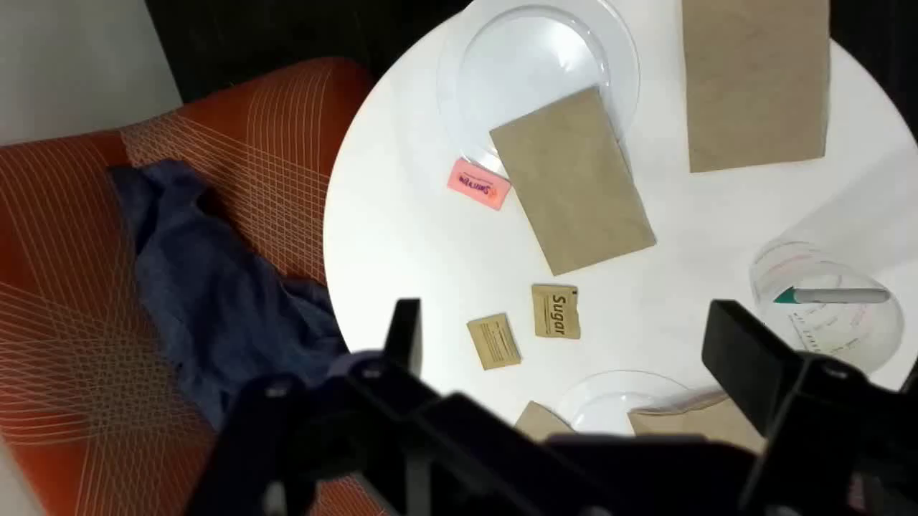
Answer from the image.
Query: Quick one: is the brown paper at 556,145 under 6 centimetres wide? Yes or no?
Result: no
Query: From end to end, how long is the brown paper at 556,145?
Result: I'd say 16 centimetres.
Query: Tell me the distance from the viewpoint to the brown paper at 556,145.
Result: Approximately 49 centimetres.
